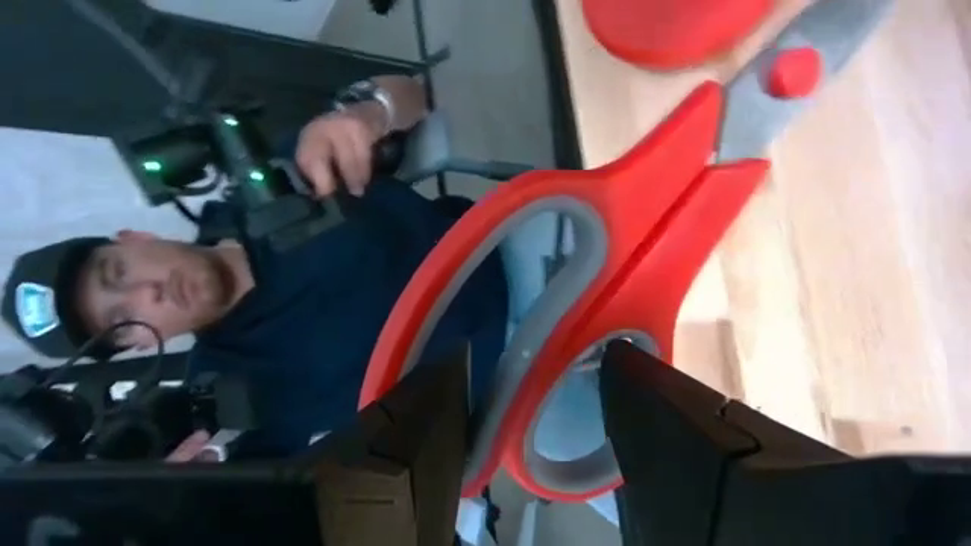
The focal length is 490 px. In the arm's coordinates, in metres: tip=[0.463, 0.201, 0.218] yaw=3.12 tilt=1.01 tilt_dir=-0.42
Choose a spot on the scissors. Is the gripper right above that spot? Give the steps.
Scissors: at (653, 207)
Where the gripper would land: (895, 307)
Gap right in the picture ≈ 0.020 m, ignoring height (the point only appears left of the landing spot because of the viewpoint)
Gap up in the picture ≈ 0.032 m
Picture right, in the arm's axes = (cos(yaw), sin(yaw)) = (cos(3.12), sin(3.12)) = (-1.000, 0.022)
Picture up, in the arm's axes = (-sin(yaw), cos(yaw)) = (-0.022, -1.000)
Move = gap right × picture right + gap up × picture up = 0.020 × (-1.000, 0.022) + 0.032 × (-0.022, -1.000) = (-0.021, -0.032) m
Goal = tip + move = (0.463, 0.201) + (-0.021, -0.032) = (0.442, 0.169) m
Distance to move = √((-0.021)² + (-0.032)²) = 0.038 m
Lined up (within 0.02 m)? 0.038 ≥ 0.02, so no
